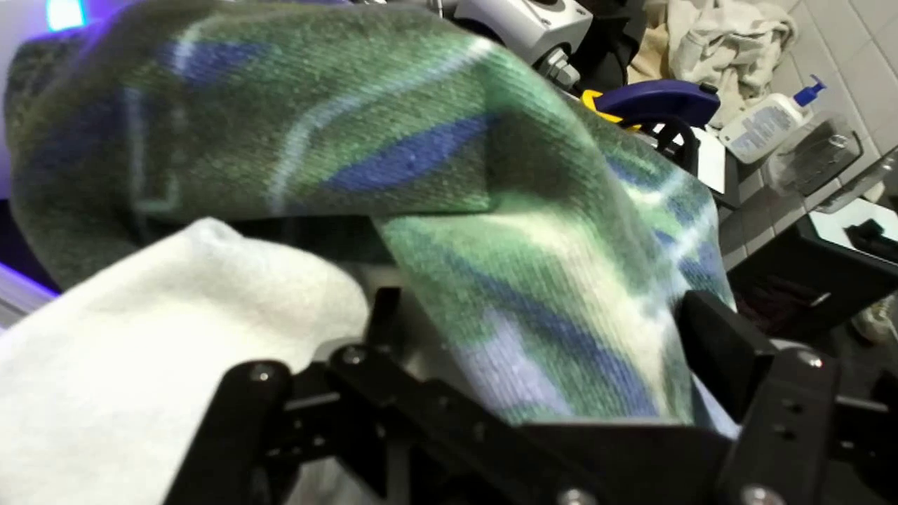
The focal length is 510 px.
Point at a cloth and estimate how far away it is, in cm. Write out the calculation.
Pixel: (734, 36)
Edges: (669, 64), (776, 64)
Span in pixels = 776 − 669 = 107 px
True span ≈ 26.7 cm
Distance = focal length × true span ÷ span in pixels = 510 × 26.7 ÷ 107 = 127.3 cm
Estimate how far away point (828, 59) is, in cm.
111.6
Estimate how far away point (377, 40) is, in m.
0.129
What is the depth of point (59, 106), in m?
0.134
